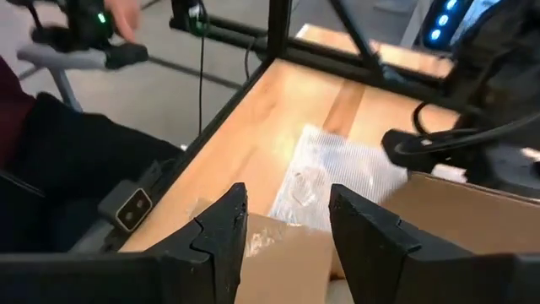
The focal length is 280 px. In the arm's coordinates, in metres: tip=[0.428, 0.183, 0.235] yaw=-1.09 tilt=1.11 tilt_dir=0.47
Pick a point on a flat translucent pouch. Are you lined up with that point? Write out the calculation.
Flat translucent pouch: at (328, 169)
Going straight down, the gripper lands: below the image
Offset right in the image ≈ 0.085 m
Offset up in the image ≈ 0.197 m
Image right, in the arm's axes = (cos(yaw), sin(yaw)) = (cos(-1.09), sin(-1.09)) = (0.462, -0.887)
Image up, in the arm's axes = (-sin(yaw), cos(yaw)) = (0.887, 0.462)
Move = offset right × image right + offset up × image up = 0.085 × (0.462, -0.887) + 0.197 × (0.887, 0.462) = (0.214, 0.016) m
Goal = tip + move = (0.428, 0.183) + (0.214, 0.016) = (0.642, 0.199) m
Length of the move = √(0.214² + 0.016²) = 0.215 m
Lined up (within 0.02 m)? 0.215 ≥ 0.02, so no
